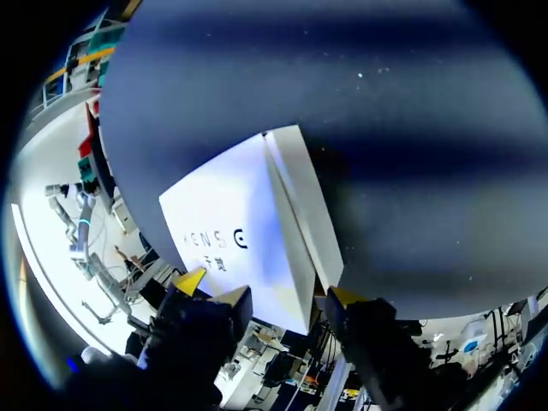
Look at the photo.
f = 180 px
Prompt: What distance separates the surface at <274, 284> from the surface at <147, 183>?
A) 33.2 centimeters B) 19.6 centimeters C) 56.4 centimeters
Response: A

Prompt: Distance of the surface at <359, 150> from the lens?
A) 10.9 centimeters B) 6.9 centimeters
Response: A

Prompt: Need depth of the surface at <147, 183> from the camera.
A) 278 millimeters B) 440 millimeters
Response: A

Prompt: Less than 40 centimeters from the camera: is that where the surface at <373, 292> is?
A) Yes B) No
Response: A

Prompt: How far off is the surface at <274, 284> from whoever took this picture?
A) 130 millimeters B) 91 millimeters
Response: A

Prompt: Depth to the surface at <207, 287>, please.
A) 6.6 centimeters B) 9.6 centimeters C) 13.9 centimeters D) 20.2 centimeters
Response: D

